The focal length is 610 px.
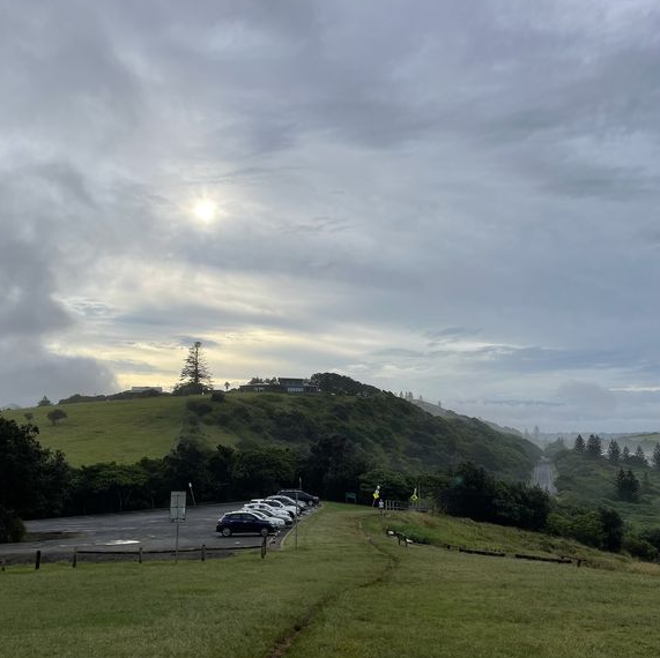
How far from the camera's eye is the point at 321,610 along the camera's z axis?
53.2 ft

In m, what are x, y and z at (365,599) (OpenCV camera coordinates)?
(1.06, 8.03, 17.89)

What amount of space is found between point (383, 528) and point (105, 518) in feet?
82.7

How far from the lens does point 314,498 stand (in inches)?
2537

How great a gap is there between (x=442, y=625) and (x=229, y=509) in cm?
4600

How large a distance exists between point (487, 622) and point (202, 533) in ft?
92.1

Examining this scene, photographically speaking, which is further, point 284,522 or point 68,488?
point 68,488

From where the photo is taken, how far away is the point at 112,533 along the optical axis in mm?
41046

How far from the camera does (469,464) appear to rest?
75.9 m

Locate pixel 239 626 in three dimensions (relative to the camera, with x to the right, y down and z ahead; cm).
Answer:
(-207, 687, 1397)

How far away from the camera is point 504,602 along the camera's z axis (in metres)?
18.0

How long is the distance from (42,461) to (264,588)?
1211 inches

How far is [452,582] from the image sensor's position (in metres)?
21.9

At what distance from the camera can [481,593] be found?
760 inches

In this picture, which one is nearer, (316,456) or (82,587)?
(82,587)

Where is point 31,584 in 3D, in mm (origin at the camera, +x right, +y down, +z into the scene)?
(-10127, 8746, 20763)

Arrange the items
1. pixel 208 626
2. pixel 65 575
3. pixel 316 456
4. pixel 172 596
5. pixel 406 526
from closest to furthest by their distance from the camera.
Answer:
1. pixel 208 626
2. pixel 172 596
3. pixel 65 575
4. pixel 406 526
5. pixel 316 456

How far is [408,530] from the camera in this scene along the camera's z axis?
149ft

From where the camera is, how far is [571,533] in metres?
69.8

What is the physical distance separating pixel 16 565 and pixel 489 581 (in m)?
21.0

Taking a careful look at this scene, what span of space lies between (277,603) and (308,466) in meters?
60.0

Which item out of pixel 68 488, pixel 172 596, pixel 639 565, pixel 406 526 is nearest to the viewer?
pixel 172 596

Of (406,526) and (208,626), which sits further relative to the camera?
(406,526)
